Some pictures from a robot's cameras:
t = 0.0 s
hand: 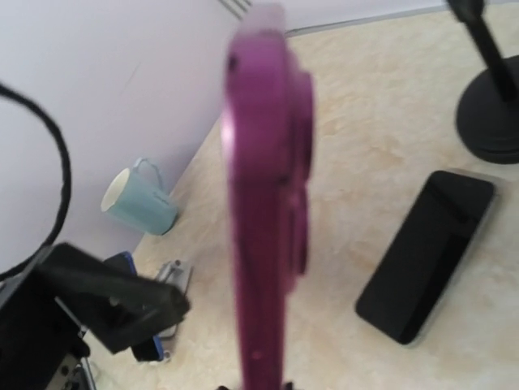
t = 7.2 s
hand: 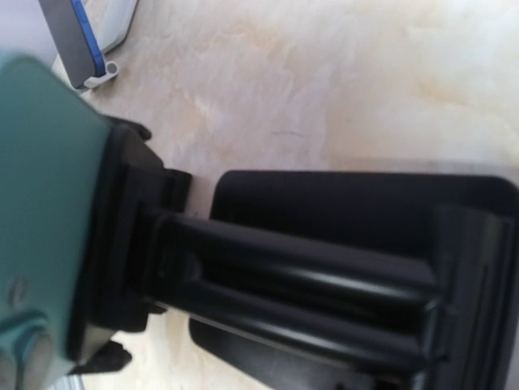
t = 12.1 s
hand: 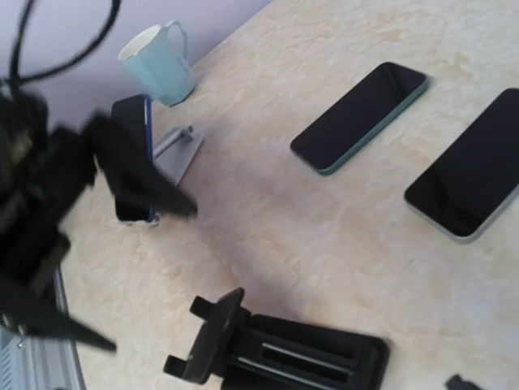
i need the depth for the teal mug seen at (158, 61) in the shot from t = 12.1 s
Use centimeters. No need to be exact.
58 centimeters.
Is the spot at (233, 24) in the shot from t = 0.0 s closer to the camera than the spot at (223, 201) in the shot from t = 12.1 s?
Nope.
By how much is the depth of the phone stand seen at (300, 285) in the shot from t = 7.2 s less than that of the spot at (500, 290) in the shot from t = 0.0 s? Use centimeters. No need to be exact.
18 centimeters.
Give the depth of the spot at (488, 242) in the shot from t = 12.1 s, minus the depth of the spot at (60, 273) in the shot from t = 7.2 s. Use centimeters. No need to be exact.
17 centimeters.
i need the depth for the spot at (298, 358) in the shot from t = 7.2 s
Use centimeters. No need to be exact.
12 centimeters.
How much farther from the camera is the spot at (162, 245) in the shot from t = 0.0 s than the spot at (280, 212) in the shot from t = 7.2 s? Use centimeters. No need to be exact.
56 centimeters.
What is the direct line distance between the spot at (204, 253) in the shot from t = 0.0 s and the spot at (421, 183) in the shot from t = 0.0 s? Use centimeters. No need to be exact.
32 centimeters.
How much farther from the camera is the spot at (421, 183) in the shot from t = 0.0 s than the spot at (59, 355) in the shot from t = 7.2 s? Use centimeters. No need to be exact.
27 centimeters.
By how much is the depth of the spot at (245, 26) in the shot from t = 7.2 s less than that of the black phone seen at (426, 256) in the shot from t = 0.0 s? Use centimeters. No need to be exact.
12 centimeters.
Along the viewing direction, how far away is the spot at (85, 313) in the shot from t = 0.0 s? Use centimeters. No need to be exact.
20 centimeters.
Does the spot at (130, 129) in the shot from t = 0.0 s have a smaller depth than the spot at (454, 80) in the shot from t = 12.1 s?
Nope.
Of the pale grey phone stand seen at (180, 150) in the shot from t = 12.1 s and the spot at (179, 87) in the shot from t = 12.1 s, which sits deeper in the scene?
The spot at (179, 87) in the shot from t = 12.1 s.
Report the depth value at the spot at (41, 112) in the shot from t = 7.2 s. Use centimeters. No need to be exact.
8 centimeters.
